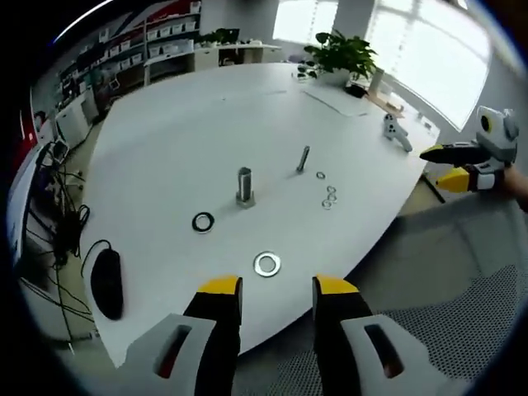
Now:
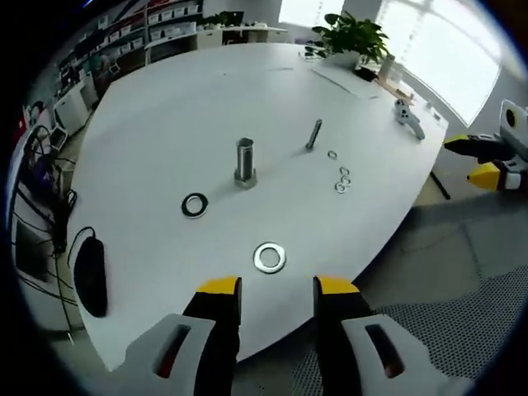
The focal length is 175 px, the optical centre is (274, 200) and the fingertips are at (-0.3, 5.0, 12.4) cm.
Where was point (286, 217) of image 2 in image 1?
[280, 231]
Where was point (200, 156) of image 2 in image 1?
[204, 179]
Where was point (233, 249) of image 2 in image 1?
[236, 258]
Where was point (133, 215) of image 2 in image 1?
[146, 231]
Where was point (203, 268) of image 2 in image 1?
[210, 274]
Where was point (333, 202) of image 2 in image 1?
[321, 217]
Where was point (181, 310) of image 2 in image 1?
[182, 310]
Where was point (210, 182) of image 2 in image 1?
[215, 203]
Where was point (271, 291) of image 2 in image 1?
[268, 292]
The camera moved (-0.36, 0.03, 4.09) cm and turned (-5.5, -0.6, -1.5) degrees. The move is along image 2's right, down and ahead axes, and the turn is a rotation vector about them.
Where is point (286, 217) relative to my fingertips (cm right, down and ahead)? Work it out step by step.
Match in image 1: (280, 231)
Lens distortion: small
With the camera's turn undone = (280, 231) rotated by (5.5, 0.6, 1.5) degrees = (281, 214)
Disparity in x = 281 − 286 = -5 px, too small to triangulate
Estimated depth ≈ 21.4 cm
Right of the camera = (x − centre x) × depth / focal length = (286 − 274) × 21.4 / 175 = 1.5 cm
Down from the camera = (y − centre y) × depth / focal length = (217 − 200) × 21.4 / 175 = 2.1 cm
From the fingertips = (right, down, depth) − fingertips = (1.5, 2.1, 21.4) − (-0.3, 5.0, 12.4) = (1.8, -2.9, 9.0) cm
Between the fingers? no
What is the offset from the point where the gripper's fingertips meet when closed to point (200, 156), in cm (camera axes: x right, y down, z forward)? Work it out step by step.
Match in image 1: (204, 179)
Lens distortion: small
With the camera's turn undone = (204, 179) rotated by (5.5, 0.6, 1.5) degrees = (206, 160)
Disparity in x = 206 − 200 = 6 px, too small to triangulate
Estimated depth ≈ 24.5 cm
Right of the camera ≈ -11.5 cm
Down from the camera ≈ -6.8 cm
From the fingertips = (right, down, depth) − fingertips = (-11.5, -6.8, 24.5) − (-0.3, 5.0, 12.4) = (-11.2, -11.8, 12.1) cm
Between the fingers? no
